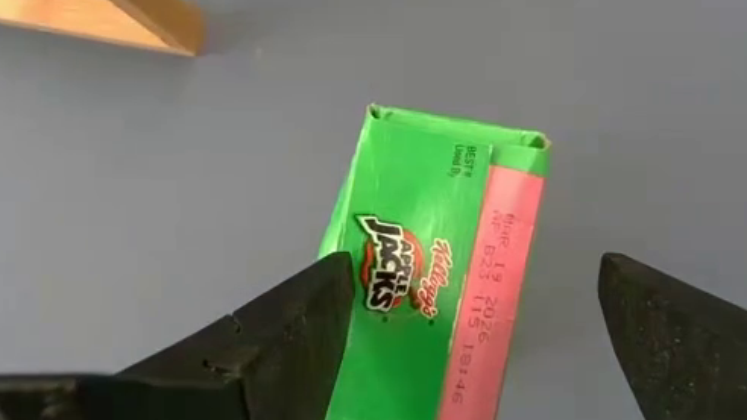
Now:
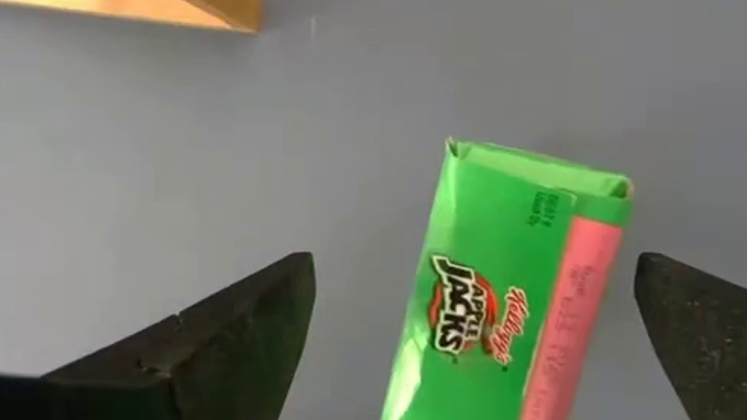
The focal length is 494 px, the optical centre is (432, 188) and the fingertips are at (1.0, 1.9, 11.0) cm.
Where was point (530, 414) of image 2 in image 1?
[457, 372]
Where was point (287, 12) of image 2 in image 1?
[231, 39]
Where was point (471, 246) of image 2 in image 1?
[397, 203]
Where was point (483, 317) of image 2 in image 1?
[411, 271]
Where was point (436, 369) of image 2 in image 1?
[367, 328]
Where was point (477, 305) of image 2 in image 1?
[406, 260]
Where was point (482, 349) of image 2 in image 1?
[410, 304]
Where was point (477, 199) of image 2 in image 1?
[400, 157]
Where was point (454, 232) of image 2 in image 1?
[380, 192]
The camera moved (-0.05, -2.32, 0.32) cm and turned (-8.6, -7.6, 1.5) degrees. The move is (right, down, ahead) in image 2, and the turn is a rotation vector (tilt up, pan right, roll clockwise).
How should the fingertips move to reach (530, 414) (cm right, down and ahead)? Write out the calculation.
In image 1: (457, 372)
Lens distortion: small
Corrected for the turn = (457, 372) rotated by (8.6, 7.6, -1.5) degrees = (525, 292)
Disparity in y = 292 - 414 = -122 px
Pixels from centre = 292 - 188 = 104 px
Depth = (focal length · move down - pixels from centre · move ahead) / disparity = (494 · (-2.32) - 104 · 0.32) / (-122) = (-1146.08 - 33.28) / (-122) = -1179.36 / (-122) = 9.7 cm
Right of the camera = (x - centre x) · depth / focal length = (530 - 432) · 9.7 / 494 = 1.9 cm
Down from the camera = (y - centre y) · depth / focal length = (414 - 188) · 9.7 / 494 = 4.4 cm
Offset = (right, down, depth) - fingertips = (1.9, 4.4, 9.7) - (1.0, 1.9, 11.0) = (0.9, 2.5, -1.3) cm
Between the fingers? no
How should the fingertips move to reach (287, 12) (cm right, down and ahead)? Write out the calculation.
In image 1: (231, 39)
Lens distortion: small
Corrected for the turn = (231, 39) rotated by (8.6, 7.6, -1.5) degrees = (290, -33)
Disparity in y = -33 - 12 = -45 px
Pixels from centre = -33 - 188 = -221 px
Depth = (focal length · move down - pixels from centre · move ahead) / disparity = (494 · (-2.32) - (-221) · 0.32) / (-45) = (-1146.08 - (-70.72)) / (-45) = -1075.36 / (-45) = 23.9 cm
Right of the camera = (x - centre x) · depth / focal length = (287 - 432) · 23.9 / 494 = -7.0 cm
Down from the camera = (y - centre y) · depth / focal length = (12 - 188) · 23.9 / 494 = -8.5 cm
Offset = (right, down, depth) - fingertips = (-7.0, -8.5, 23.9) - (1.0, 1.9, 11.0) = (-8.0, -10.4, 12.9) cm
Between the fingers? no
